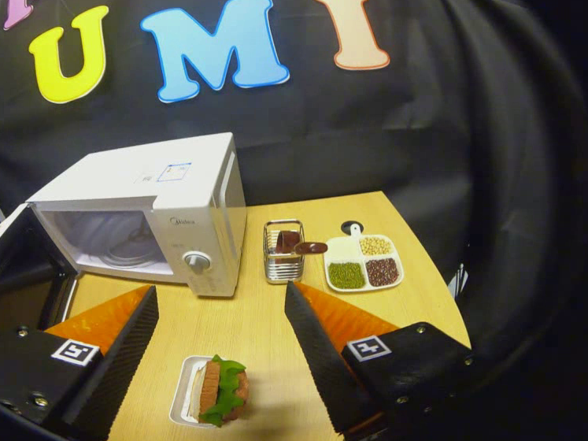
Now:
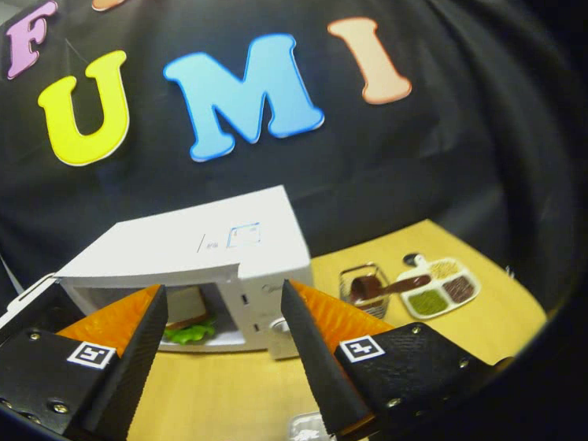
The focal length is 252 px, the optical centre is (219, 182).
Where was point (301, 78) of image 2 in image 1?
[272, 37]
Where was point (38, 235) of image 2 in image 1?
[22, 166]
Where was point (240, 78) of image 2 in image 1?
[211, 32]
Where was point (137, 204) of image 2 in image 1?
[107, 140]
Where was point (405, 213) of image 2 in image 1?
[360, 180]
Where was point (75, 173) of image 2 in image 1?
[56, 110]
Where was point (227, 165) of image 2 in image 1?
[191, 109]
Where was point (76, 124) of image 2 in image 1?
[60, 68]
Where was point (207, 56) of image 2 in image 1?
[183, 11]
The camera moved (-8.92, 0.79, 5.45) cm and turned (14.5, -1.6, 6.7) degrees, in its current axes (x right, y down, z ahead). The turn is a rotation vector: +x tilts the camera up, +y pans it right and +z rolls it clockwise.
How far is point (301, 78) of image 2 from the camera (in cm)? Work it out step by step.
Same point in image 1: (272, 37)
Lens distortion: too large to triangulate
Depth ≈ 51.1 cm
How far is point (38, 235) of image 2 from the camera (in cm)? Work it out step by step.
Same point in image 1: (22, 166)
Lens distortion: too large to triangulate
Depth ≈ 62.4 cm
